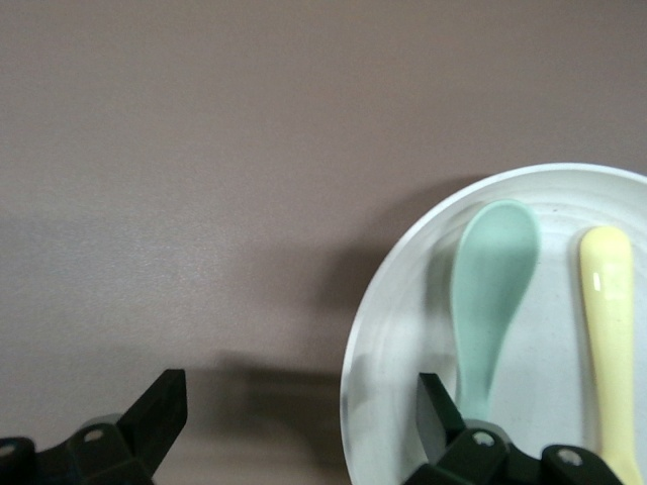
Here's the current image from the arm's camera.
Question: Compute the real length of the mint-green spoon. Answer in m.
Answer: 0.084 meters

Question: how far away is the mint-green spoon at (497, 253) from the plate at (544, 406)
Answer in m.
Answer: 0.078 meters

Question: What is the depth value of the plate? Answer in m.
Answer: 0.185 meters

